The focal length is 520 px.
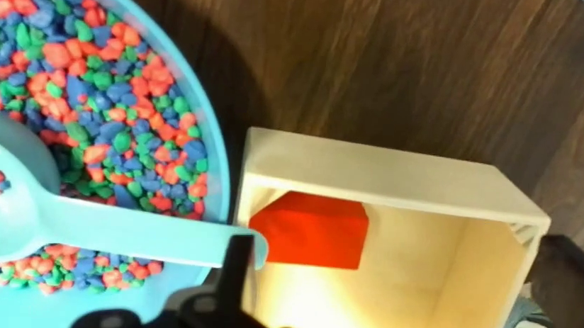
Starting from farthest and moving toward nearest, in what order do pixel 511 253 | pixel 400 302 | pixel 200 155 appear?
pixel 400 302
pixel 511 253
pixel 200 155

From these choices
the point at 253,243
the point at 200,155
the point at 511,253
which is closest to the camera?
the point at 253,243

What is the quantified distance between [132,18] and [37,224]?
86mm

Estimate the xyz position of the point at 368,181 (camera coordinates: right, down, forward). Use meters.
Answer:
(0.032, 0.007, 0.218)

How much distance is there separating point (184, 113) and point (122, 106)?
0.024 metres

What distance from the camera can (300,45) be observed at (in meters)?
0.247

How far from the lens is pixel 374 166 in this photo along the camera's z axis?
237mm

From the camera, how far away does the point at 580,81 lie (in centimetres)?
26.0

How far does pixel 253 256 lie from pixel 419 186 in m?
0.105

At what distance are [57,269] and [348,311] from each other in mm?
162

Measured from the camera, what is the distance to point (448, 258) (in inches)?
11.57

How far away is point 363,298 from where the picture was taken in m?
0.303

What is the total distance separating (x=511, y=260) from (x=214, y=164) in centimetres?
13.9

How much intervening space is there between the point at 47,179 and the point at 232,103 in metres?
0.093

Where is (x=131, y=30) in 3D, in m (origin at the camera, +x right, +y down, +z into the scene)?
(-0.059, -0.048, 0.195)

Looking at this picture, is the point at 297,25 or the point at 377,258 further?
the point at 377,258

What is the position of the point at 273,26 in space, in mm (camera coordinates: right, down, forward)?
(-9, -63, 243)

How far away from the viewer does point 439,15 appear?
0.244 metres

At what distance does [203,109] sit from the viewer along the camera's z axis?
189 mm

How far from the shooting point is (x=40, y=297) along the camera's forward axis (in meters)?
0.249

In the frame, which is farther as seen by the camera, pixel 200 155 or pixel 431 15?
pixel 431 15

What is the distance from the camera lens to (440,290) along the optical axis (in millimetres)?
303

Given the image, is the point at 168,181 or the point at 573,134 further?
the point at 573,134
